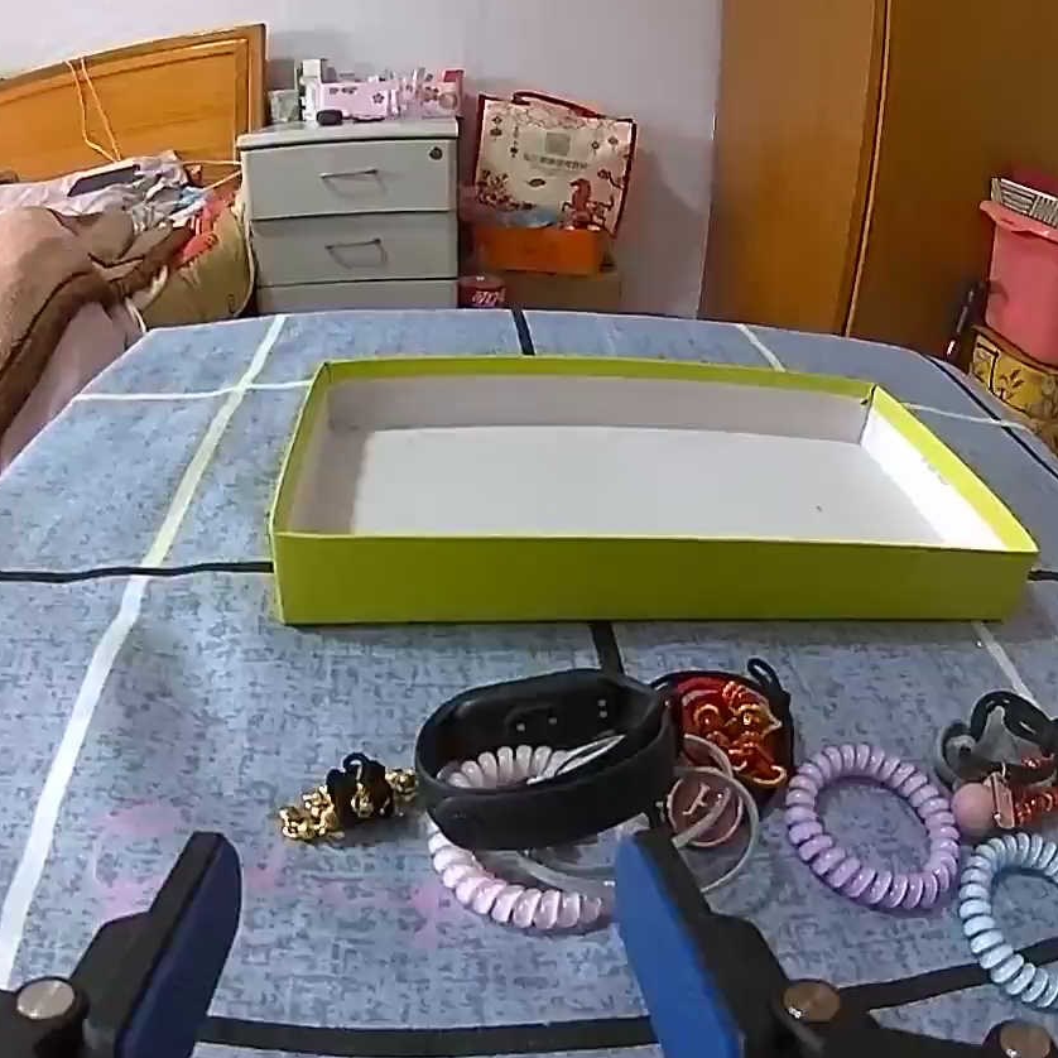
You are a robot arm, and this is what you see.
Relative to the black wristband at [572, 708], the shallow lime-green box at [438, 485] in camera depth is farther.
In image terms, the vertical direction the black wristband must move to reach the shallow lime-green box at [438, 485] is up.
